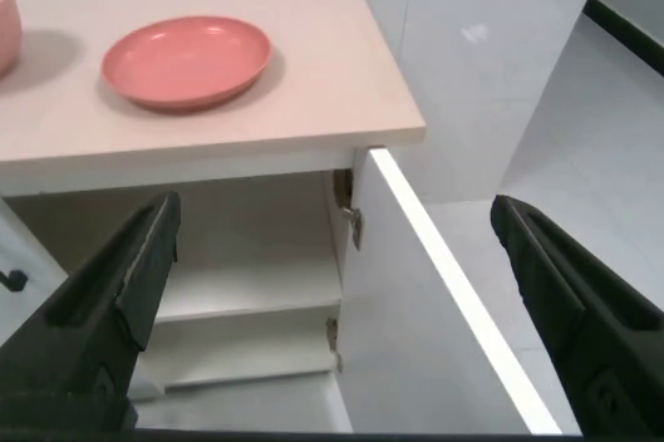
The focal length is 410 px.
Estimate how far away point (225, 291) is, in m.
0.658
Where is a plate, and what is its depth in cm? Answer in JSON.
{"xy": [186, 62], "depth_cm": 43.3}
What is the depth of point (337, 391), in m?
0.923
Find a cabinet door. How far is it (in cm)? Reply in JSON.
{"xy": [455, 303], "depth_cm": 27.9}
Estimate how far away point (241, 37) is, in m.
0.448
